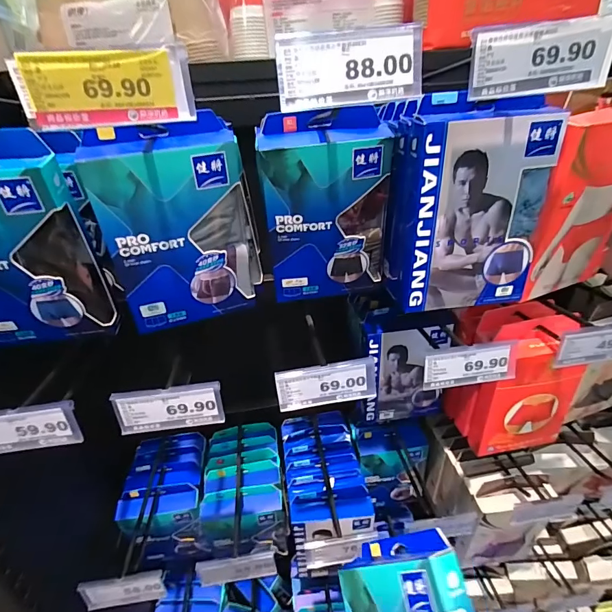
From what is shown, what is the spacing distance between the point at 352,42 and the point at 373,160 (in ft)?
0.438

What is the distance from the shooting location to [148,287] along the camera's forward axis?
1.331 ft

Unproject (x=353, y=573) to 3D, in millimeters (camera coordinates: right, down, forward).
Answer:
(47, 266, 392)

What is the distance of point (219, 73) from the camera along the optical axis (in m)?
0.650

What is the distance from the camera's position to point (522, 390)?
0.525 meters

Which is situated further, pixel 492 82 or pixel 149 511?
pixel 149 511

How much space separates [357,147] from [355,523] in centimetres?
54.9

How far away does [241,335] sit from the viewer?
729 millimetres

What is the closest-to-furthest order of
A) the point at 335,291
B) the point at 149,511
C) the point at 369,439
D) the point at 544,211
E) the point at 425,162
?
1. the point at 425,162
2. the point at 544,211
3. the point at 335,291
4. the point at 149,511
5. the point at 369,439

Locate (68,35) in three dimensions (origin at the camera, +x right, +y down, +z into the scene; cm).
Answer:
(-34.9, -39.9, 58.2)

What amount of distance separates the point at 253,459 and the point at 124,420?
375mm

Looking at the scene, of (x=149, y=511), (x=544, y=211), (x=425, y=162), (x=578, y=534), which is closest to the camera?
(x=425, y=162)

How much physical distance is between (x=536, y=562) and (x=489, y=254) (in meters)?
0.734

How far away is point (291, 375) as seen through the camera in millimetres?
391

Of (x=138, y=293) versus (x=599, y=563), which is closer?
(x=138, y=293)

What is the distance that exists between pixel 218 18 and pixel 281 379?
1.858ft

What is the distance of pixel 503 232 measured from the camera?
0.391 meters

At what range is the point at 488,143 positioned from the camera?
1.138 ft

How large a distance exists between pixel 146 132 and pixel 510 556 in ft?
2.846

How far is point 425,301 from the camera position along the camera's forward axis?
16.78 inches

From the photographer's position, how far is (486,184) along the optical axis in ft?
1.198

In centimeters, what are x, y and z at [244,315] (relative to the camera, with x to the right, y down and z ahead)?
(-11.1, 1.8, 71.6)
